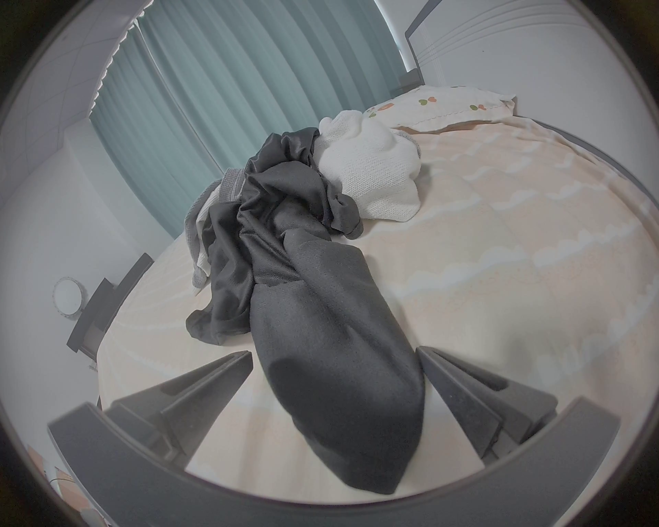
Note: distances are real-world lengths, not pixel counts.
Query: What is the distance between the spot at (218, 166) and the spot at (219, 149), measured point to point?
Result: I'd say 16.8 centimetres.
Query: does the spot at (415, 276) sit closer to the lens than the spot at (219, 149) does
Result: yes
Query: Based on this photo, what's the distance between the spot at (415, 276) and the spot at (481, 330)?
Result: Just about 6.0 centimetres.
